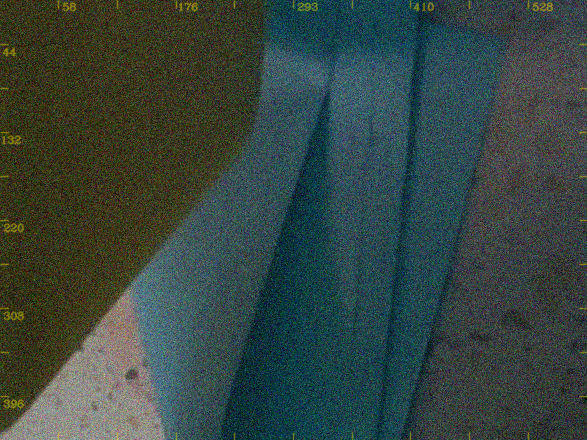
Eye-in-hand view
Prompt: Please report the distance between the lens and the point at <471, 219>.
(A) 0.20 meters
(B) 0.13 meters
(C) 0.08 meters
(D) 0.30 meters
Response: C

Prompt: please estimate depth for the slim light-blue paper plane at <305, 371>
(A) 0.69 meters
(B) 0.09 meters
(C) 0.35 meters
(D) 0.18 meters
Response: B

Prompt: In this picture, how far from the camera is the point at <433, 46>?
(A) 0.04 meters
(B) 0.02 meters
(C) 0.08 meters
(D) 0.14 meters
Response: C

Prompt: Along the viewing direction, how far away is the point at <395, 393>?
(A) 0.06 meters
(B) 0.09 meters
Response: B

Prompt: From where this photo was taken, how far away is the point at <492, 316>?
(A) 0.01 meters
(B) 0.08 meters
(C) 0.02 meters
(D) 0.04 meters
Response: B

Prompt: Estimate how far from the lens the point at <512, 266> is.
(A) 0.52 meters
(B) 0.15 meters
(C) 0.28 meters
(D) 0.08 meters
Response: D

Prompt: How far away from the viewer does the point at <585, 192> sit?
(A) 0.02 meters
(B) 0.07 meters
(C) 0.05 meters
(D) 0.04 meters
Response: B

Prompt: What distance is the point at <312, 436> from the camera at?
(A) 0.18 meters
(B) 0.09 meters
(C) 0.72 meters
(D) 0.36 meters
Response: B

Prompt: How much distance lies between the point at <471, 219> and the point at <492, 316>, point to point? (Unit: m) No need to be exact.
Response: 0.01 meters.

